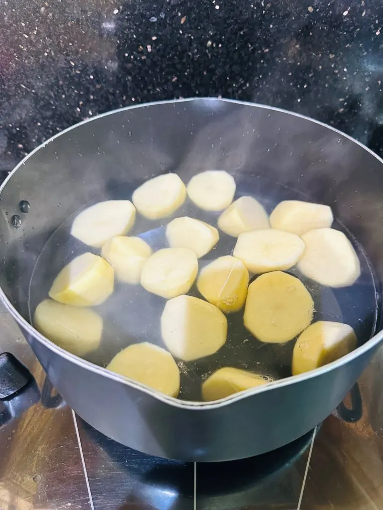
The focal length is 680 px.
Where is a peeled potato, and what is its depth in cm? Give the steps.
Location: (148, 367)
Opposite edges: (115, 354), (179, 380)
Size in pixels = √((179 - 115)² + (380 - 354)²) = 69 px
Real size ≈ 4.5 cm
Distance = focal length · real size / size in pixels = 680 · 4.5 / 69 = 44.3 cm
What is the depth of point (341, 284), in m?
0.515
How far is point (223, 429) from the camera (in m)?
0.375
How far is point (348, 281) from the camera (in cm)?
51.6
